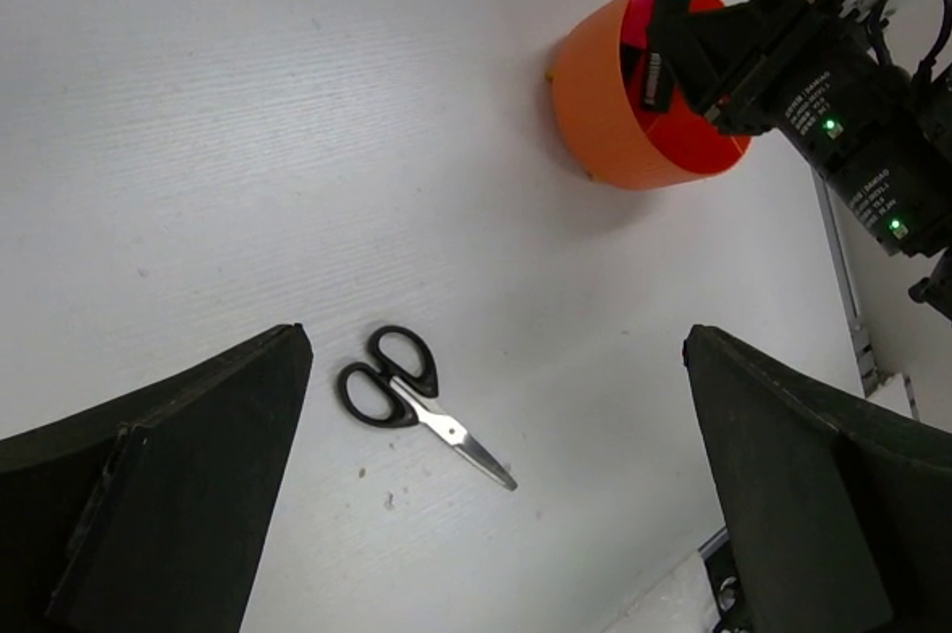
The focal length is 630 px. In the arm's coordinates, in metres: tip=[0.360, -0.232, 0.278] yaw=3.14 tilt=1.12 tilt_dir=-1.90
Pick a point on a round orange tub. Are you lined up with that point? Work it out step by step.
Round orange tub: pixel (631, 147)
Spot straight below the gripper: (262, 346)
Gap right in the picture ≈ 0.220 m
Gap up in the picture ≈ 0.135 m
Picture right, in the arm's axes = (cos(yaw), sin(yaw)) = (cos(3.14), sin(3.14)) = (-1.000, 0.002)
Picture up, in the arm's axes = (-sin(yaw), cos(yaw)) = (-0.002, -1.000)
Move = gap right · picture right + gap up · picture up = 0.220 · (-1.000, 0.002) + 0.135 · (-0.002, -1.000) = (-0.220, -0.135) m
Target = tip + move = (0.360, -0.232) + (-0.220, -0.135) = (0.140, -0.367) m
Length of the move = √((-0.220)² + (-0.135)²) = 0.258 m
Lined up (within 0.02 m)? 0.258 ≥ 0.02, so no
